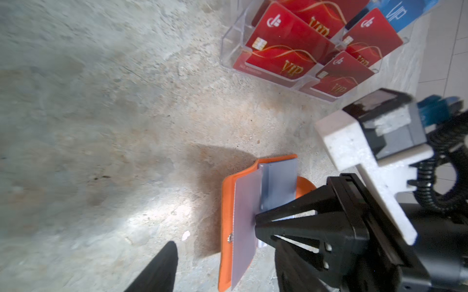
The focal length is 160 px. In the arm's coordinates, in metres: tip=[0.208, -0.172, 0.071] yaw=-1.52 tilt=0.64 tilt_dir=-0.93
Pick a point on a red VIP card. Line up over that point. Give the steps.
Red VIP card: at (343, 73)
Going straight down, the gripper lands at: (185, 206)
Offset right in the image ~ 0.184 m
Offset up in the image ~ 0.129 m
Image right, in the arm's axes = (cos(yaw), sin(yaw)) = (cos(-1.52), sin(-1.52)) = (0.051, -0.999)
Image up, in the arm's axes = (-sin(yaw), cos(yaw)) = (0.999, 0.051)
Move = offset right * image right + offset up * image up = 0.184 * (0.051, -0.999) + 0.129 * (0.999, 0.051) = (0.138, -0.177) m
Goal = tip + move = (0.208, -0.172) + (0.138, -0.177) = (0.346, -0.349) m
Distance to move = sqrt(0.138**2 + (-0.177)**2) = 0.224 m
Lined up already (within 0.02 m)? 0.224 >= 0.02, so no
